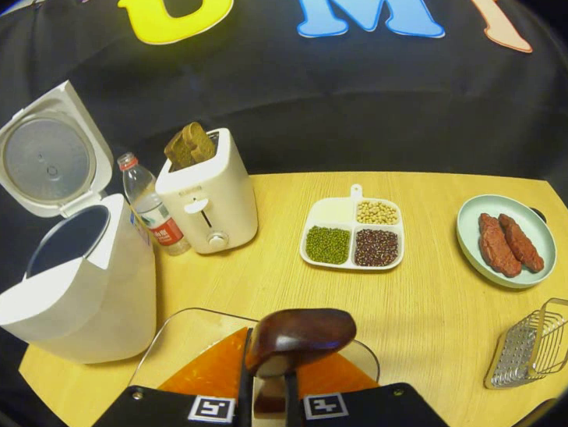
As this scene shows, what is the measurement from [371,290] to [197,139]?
0.350 m

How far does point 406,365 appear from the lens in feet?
0.676

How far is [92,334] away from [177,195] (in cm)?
22.8

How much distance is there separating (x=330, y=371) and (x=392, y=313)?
0.215m

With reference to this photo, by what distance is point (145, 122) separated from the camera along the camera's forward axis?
558 millimetres

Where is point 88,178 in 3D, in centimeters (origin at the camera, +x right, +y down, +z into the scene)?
(-31.3, -7.0, 30.8)

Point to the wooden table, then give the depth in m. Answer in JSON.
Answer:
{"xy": [435, 314], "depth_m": 0.244}

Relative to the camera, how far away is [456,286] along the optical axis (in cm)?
26.3

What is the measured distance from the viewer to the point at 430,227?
34.9 centimetres

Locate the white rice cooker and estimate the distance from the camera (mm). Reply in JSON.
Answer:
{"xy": [84, 306], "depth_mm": 164}

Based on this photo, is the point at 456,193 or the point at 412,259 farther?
the point at 456,193

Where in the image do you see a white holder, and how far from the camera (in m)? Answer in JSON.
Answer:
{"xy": [209, 197], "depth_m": 0.320}

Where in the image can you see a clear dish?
(188,329)

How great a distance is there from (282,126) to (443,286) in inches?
19.09

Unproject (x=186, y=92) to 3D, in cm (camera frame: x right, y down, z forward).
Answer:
(-22.8, -33.8, 50.8)

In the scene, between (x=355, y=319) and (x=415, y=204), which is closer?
(x=355, y=319)

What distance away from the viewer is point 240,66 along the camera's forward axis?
46.4cm

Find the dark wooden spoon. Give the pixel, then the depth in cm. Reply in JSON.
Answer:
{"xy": [303, 332], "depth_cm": 7.1}

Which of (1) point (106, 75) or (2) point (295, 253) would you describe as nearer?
(2) point (295, 253)

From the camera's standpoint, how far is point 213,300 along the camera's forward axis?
0.336m

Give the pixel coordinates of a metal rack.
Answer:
(531, 342)

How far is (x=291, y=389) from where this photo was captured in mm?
77

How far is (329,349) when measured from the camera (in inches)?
2.69
